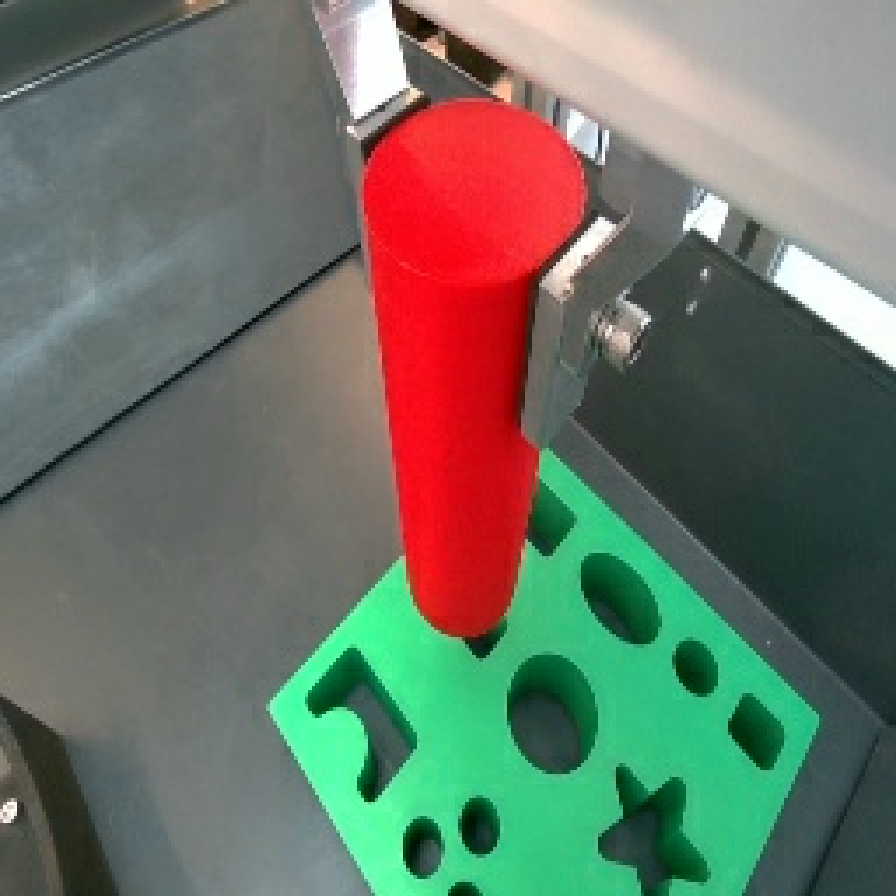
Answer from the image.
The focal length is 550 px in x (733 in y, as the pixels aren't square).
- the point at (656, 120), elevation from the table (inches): 13.0
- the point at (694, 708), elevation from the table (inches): 1.9
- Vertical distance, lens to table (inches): 14.5
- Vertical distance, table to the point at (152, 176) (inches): 3.6
